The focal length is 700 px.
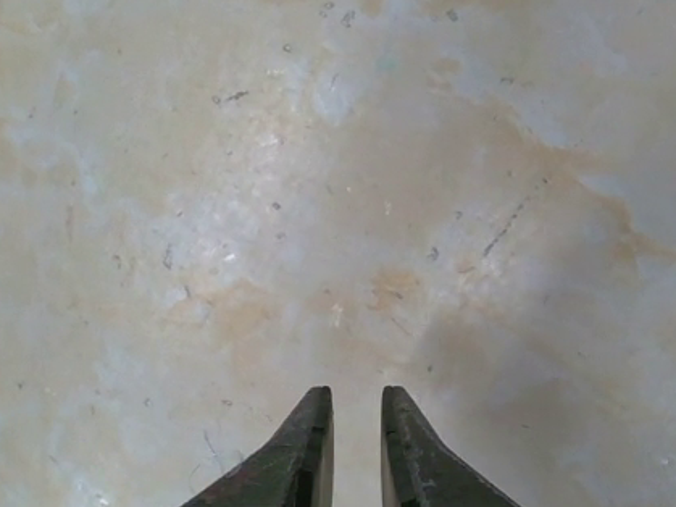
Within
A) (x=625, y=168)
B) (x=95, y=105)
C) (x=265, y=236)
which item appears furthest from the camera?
(x=95, y=105)

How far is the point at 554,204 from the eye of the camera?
0.173 metres

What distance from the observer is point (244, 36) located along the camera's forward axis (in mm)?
204

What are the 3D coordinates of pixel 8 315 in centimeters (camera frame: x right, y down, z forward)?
(-11.2, 2.2, 24.2)

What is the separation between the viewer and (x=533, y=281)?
17.5 cm

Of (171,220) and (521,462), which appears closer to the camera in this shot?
(521,462)

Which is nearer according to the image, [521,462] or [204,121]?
[521,462]

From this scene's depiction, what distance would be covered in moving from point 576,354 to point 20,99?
19.1 centimetres

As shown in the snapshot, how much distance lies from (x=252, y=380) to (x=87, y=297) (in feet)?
0.210

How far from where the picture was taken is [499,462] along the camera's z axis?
0.588ft

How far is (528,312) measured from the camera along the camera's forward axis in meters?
0.175

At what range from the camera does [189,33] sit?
21.1 cm

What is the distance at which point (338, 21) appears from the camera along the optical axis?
19.3 cm

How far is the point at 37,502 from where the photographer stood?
9.48 inches

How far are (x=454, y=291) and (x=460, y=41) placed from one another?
0.210ft

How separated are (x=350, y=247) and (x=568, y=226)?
0.058 m

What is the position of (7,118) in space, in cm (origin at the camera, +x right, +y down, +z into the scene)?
(-10.9, -4.4, 23.9)

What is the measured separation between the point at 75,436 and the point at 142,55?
125 millimetres

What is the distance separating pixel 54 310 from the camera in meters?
0.234

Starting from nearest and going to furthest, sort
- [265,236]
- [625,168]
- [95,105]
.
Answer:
1. [625,168]
2. [265,236]
3. [95,105]

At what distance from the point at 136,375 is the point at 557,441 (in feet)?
0.428

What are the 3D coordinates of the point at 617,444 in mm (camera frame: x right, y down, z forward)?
(70, 48, 168)
